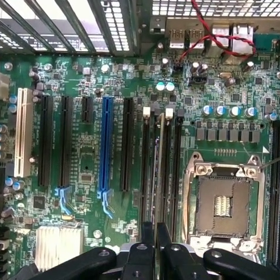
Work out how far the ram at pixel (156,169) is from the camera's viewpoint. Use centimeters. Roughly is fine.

22 cm

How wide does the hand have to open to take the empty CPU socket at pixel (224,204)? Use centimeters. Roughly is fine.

5 cm

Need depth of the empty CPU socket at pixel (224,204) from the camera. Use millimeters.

222 mm

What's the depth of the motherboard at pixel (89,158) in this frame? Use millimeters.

231 mm

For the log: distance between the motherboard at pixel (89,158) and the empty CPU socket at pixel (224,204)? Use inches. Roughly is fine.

6 in

